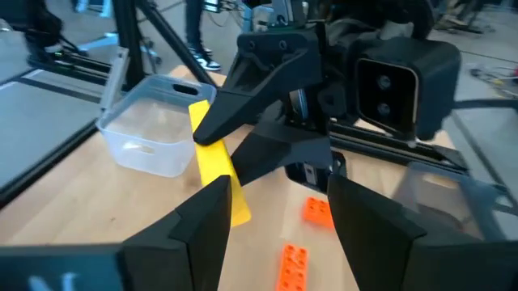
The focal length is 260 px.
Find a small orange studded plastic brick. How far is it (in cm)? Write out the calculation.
Position in the image: (294, 259)
Opposite edges: (280, 267), (305, 269)
Span in the image = sqrt((305 - 280)^2 + (269 - 267)^2) = 25 px
Actual span: about 3.3 cm
Depth = focal length * actual span / span in the image = 260 * 3.3 / 25 = 34.3 cm
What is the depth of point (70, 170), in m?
0.417
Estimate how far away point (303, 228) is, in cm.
40.0
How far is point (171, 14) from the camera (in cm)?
315.3
